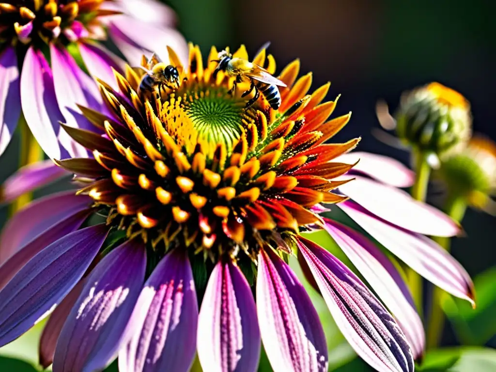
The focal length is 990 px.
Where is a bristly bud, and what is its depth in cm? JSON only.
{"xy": [434, 120], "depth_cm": 19.9}
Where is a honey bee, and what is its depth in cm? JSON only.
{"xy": [254, 77], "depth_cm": 15.9}
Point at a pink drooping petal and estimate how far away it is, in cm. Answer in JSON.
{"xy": [381, 280], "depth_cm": 15.5}
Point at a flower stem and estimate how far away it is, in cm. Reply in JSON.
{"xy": [418, 196], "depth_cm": 18.5}
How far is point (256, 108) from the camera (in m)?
0.162
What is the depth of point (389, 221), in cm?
16.1
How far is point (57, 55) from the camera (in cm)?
17.4
